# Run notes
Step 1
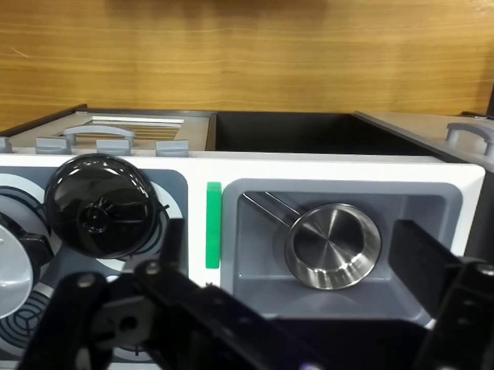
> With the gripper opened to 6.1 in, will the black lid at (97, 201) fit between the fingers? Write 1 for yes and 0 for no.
1
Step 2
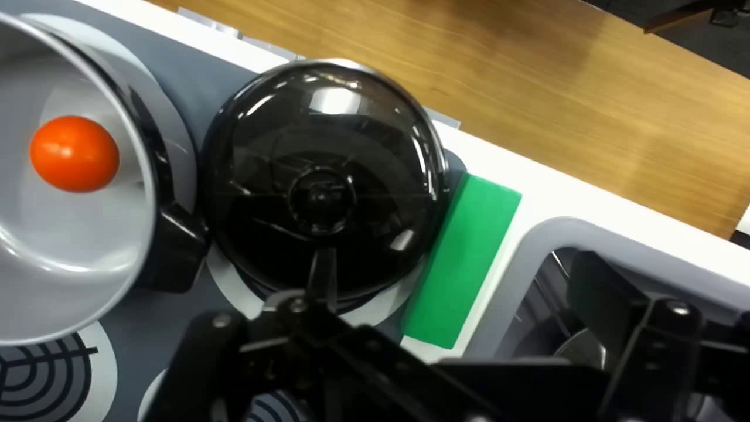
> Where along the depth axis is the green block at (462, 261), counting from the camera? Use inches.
8.4 in
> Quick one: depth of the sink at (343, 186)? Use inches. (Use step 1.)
15.7 in
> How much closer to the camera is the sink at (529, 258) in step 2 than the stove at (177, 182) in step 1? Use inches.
6.8 in
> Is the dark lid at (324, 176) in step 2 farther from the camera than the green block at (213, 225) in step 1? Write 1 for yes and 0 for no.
0
